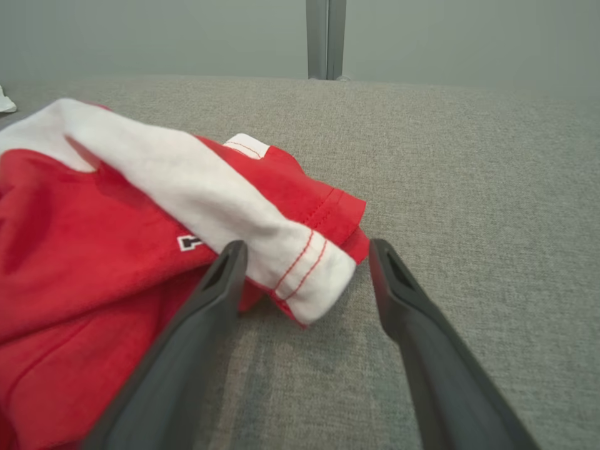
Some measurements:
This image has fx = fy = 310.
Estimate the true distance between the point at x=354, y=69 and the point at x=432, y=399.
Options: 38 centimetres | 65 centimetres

65 centimetres

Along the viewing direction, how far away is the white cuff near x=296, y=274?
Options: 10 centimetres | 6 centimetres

10 centimetres

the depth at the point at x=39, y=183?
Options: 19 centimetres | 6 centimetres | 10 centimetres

10 centimetres

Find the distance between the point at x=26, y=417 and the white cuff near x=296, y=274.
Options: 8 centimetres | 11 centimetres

8 centimetres

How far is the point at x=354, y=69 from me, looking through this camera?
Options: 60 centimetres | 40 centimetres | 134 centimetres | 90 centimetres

60 centimetres

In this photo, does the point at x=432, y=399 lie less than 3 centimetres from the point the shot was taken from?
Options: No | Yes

No

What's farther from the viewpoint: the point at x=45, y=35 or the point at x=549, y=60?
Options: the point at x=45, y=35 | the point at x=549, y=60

the point at x=45, y=35

